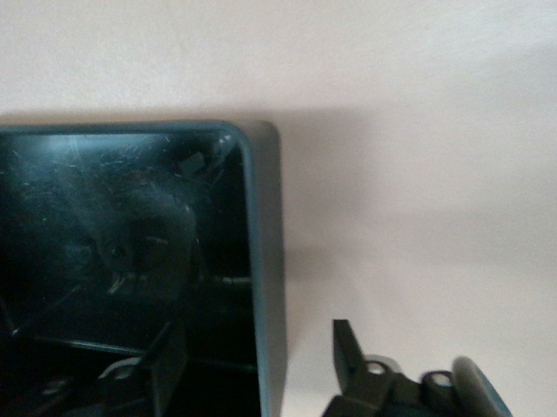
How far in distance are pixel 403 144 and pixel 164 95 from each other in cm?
16.5

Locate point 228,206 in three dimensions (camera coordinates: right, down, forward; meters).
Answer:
(-0.037, -0.002, 0.236)

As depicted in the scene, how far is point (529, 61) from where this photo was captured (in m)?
0.187

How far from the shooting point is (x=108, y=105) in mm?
242

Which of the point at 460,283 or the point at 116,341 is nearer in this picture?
the point at 460,283

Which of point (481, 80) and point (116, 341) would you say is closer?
point (481, 80)

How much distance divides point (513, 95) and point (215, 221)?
0.203 metres

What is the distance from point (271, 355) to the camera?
0.171 m

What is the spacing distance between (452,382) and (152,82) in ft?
0.778

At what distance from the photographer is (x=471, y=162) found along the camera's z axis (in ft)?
0.692

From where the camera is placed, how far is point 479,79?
19.5 cm

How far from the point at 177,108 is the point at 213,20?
0.062 m

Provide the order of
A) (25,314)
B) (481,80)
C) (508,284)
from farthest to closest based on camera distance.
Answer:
(25,314), (508,284), (481,80)

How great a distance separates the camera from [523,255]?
22.4 centimetres

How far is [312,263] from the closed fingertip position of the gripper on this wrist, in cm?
10.1

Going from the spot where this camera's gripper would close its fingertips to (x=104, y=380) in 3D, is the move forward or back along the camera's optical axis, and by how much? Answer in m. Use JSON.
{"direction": "back", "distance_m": 0.056}

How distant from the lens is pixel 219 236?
246mm

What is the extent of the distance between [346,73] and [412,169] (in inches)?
2.95

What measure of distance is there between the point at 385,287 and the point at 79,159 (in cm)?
24.8

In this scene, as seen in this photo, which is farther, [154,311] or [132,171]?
[154,311]

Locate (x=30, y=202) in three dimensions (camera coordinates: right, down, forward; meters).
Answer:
(-0.205, -0.006, 0.273)

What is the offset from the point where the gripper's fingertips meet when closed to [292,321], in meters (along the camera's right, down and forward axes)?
(0.021, 0.033, 0.114)

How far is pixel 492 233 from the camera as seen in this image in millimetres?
223

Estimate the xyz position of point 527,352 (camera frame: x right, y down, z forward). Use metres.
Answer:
(0.183, 0.105, 0.247)

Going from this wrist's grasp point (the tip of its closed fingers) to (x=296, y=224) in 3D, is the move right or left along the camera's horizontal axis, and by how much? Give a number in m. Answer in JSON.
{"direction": "right", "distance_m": 0.022}

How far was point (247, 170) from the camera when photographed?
5.04 inches

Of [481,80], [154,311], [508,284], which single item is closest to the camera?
[481,80]
